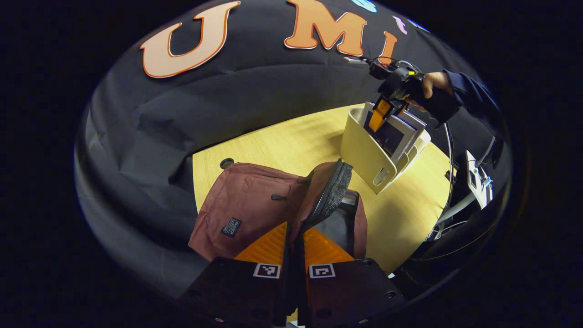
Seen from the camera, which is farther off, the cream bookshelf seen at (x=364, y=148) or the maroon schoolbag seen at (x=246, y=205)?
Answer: cream bookshelf
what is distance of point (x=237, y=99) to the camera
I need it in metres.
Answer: 0.436
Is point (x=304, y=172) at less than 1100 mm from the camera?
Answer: Yes.
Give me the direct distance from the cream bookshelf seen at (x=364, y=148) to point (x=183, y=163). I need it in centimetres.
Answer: 68.7
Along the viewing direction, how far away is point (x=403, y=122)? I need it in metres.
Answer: 0.262
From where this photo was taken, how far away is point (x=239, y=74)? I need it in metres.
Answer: 0.348
